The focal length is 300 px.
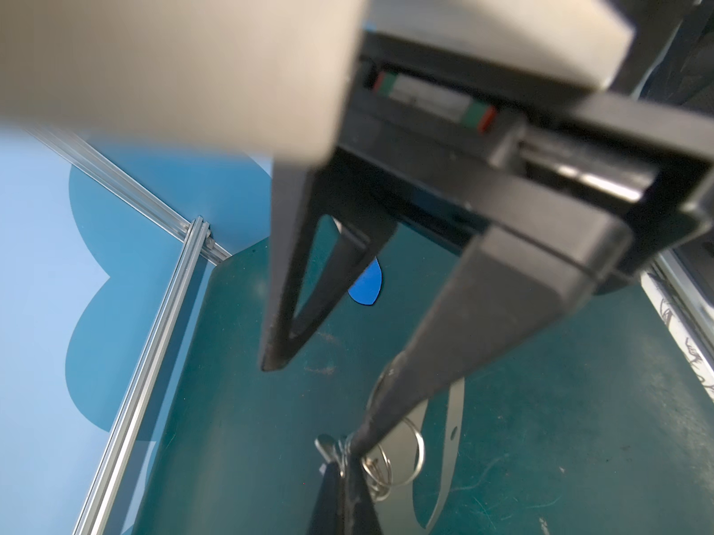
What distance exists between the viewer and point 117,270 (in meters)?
0.529

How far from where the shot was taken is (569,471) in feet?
0.754

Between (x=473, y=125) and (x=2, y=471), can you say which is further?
(x=2, y=471)

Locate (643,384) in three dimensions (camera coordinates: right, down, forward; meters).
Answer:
(0.222, 0.086, 0.239)

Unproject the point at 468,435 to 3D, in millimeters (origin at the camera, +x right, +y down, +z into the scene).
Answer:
(104, 148, 274)

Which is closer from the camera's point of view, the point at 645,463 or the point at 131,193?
the point at 645,463

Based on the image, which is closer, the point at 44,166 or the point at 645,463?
the point at 645,463

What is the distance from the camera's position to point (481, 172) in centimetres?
6.6

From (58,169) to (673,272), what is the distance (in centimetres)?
82.0

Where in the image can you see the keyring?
(420, 456)

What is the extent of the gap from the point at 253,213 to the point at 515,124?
0.664 metres

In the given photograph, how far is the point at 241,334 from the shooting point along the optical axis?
52.4 cm

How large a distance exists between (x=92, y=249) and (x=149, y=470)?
36.9 cm

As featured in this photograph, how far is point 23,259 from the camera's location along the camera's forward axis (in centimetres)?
42.3

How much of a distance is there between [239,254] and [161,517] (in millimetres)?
459

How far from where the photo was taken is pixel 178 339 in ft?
1.906

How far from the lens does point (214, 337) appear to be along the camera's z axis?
22.07 inches

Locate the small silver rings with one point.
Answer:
(371, 467)

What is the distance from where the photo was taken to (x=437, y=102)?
0.075m
